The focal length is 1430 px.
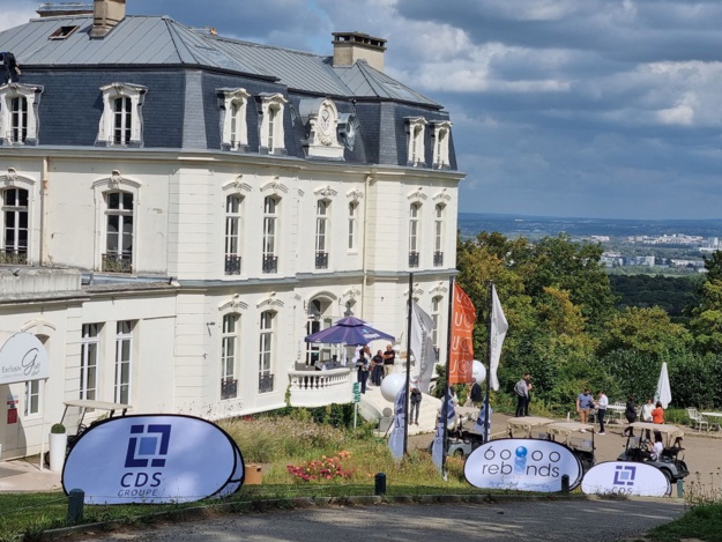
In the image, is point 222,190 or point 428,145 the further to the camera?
point 428,145

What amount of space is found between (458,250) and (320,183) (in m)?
21.5

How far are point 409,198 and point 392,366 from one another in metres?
6.02

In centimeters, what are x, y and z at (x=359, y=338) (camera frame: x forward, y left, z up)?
(4137, 3, -193)

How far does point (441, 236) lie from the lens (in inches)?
1932

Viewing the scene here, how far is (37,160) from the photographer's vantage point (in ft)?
122

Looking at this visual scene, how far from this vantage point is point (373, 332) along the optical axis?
42.7 meters

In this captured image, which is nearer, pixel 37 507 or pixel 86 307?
pixel 37 507

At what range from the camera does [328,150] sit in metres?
43.6

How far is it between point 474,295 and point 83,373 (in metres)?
30.8

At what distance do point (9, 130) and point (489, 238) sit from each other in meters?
37.0

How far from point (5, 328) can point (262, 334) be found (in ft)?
35.7

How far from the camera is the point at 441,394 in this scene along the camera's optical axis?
4634cm

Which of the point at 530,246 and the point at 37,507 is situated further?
the point at 530,246

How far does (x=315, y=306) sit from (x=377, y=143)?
5.60 m

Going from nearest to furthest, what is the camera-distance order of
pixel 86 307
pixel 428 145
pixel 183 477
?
pixel 183 477, pixel 86 307, pixel 428 145

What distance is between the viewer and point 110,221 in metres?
36.6

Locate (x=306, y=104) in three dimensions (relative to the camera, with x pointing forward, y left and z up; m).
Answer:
(43.06, 1.63, 4.99)

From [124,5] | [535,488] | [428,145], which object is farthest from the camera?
[428,145]

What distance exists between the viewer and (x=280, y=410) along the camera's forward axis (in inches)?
1540

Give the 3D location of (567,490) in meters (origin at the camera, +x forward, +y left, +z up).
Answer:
(25.44, -3.68, -3.90)

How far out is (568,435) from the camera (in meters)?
39.3

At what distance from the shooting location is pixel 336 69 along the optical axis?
1920 inches
